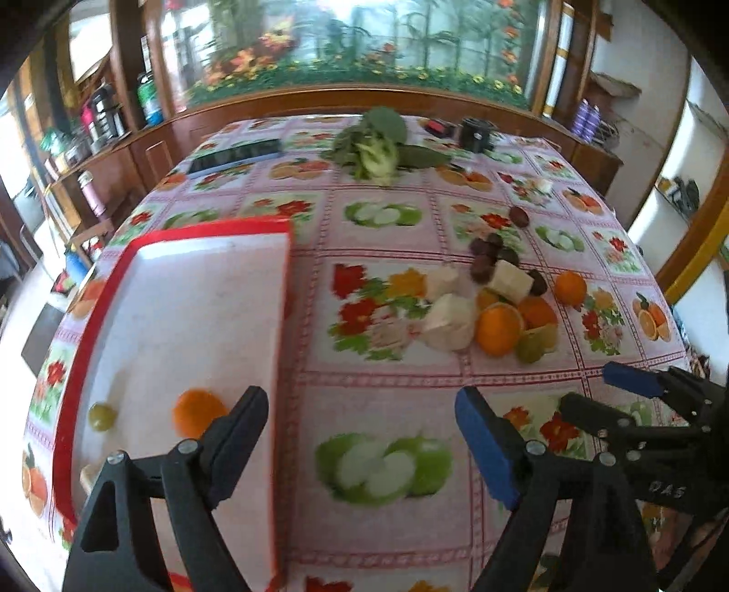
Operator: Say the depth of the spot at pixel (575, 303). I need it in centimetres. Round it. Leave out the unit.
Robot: 22
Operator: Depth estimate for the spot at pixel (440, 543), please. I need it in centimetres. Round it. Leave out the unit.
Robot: 12
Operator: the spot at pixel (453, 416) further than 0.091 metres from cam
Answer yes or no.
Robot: yes
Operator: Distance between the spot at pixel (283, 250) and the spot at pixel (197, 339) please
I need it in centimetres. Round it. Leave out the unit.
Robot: 11
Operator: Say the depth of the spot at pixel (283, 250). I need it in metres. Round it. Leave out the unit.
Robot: 0.25
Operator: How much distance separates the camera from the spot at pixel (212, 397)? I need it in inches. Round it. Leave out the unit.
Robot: 6
